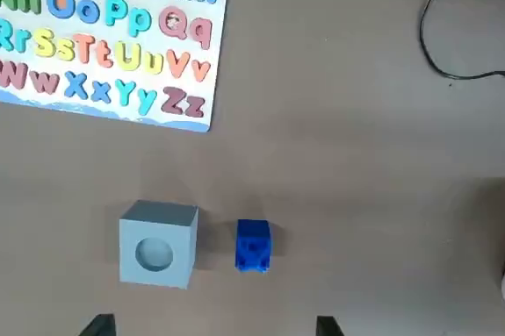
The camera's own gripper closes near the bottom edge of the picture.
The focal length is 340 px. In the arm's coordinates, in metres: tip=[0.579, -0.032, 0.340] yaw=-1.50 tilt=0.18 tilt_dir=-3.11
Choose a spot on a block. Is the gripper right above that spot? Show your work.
Block: pixel (157, 231)
Spot straight below the gripper: (235, 173)
Offset right in the image ≈ -0.097 m
Offset up in the image ≈ -0.058 m
Image right, in the arm's axes = (cos(yaw), sin(yaw)) = (cos(-1.50), sin(-1.50)) = (0.071, -0.997)
Image up, in the arm's axes = (-sin(yaw), cos(yaw)) = (0.997, 0.071)
Move = offset right × image right + offset up × image up = -0.097 × (0.071, -0.997) + (-0.058) × (0.997, 0.071) = (-0.065, 0.093) m
Goal = tip + move = (0.579, -0.032) + (-0.065, 0.093) = (0.514, 0.061) m
Length of the move = √((-0.065)² + 0.093²) = 0.113 m
Lined up (within 0.02 m)? 0.113 ≥ 0.02, so no
